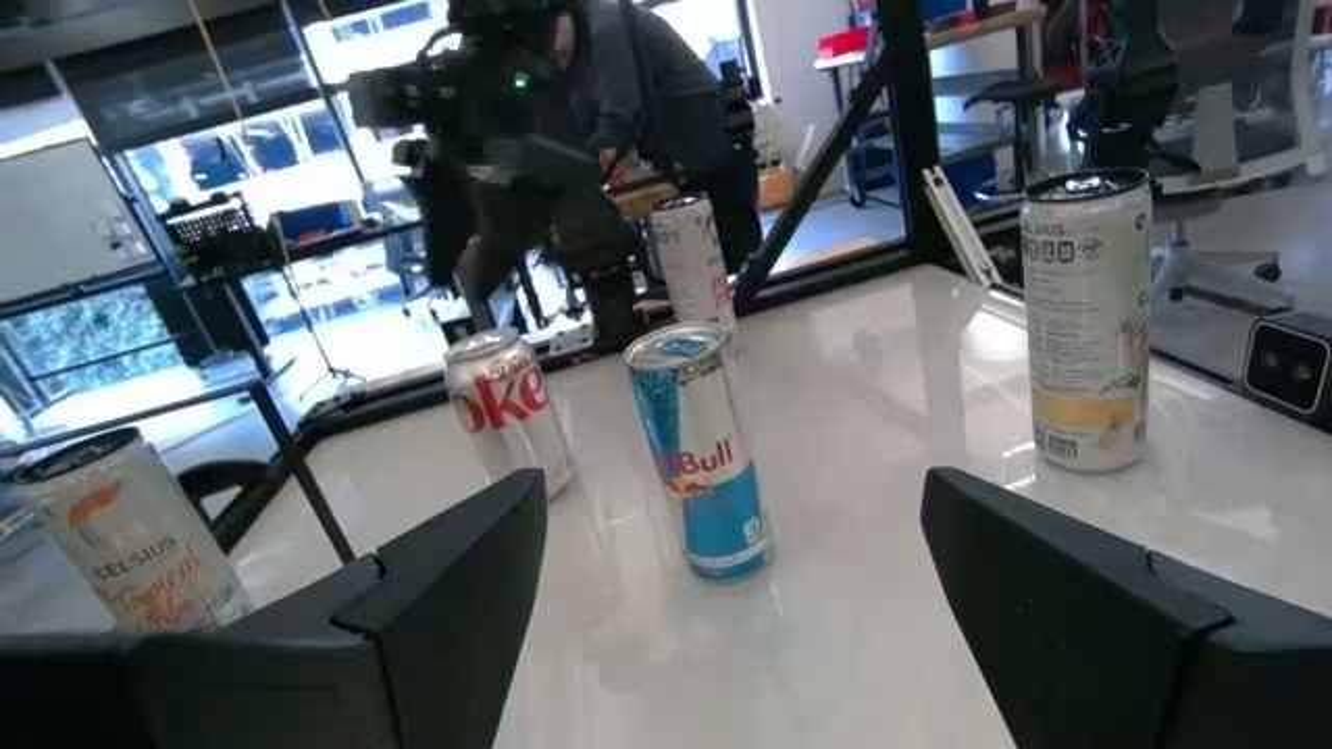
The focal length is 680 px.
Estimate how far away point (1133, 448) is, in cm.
36.8
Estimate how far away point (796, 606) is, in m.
0.352
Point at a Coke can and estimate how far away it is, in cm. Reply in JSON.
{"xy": [506, 404], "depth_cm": 46.0}
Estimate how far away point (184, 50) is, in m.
3.382
